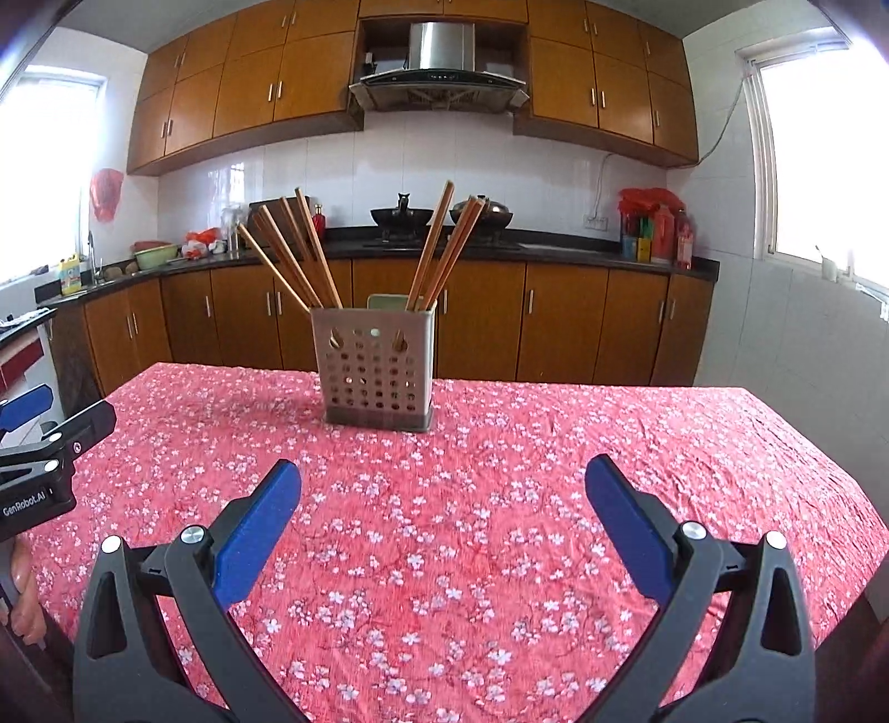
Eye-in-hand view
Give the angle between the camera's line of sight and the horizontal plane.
Approximately 22°
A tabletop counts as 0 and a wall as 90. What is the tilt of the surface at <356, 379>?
Approximately 86°
